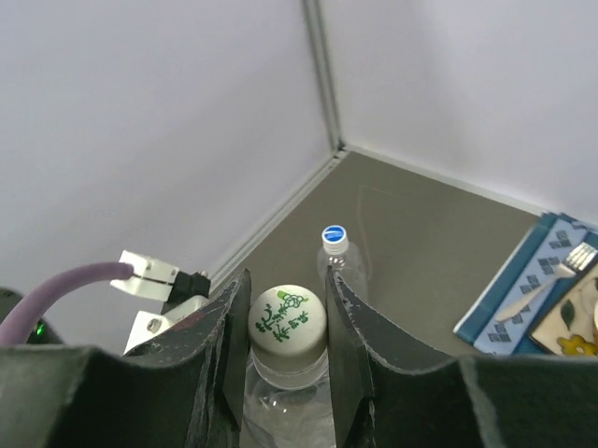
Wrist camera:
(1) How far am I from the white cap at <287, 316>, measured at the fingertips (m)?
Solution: 0.023 m
